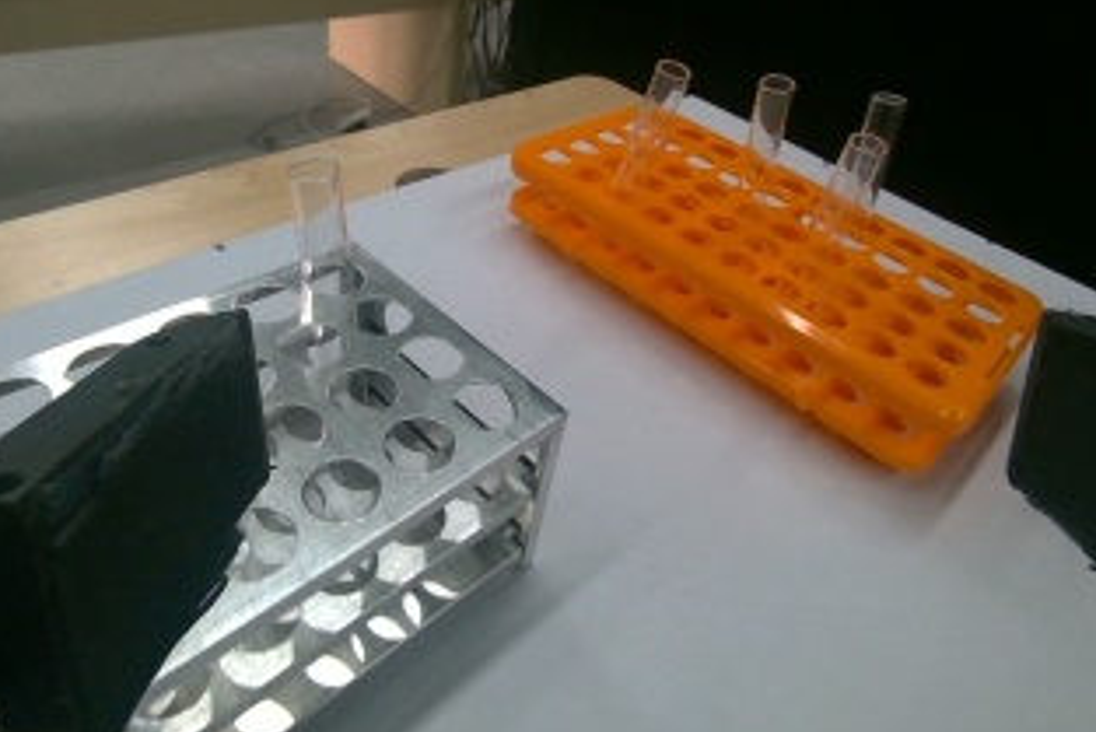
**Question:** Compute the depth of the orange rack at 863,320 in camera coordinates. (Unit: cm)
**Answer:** 31.5 cm

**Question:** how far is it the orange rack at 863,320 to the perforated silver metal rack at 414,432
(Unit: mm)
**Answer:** 202 mm

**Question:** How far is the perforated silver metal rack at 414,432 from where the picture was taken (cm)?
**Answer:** 20.1 cm

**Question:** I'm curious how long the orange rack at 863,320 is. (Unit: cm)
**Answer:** 24.1 cm

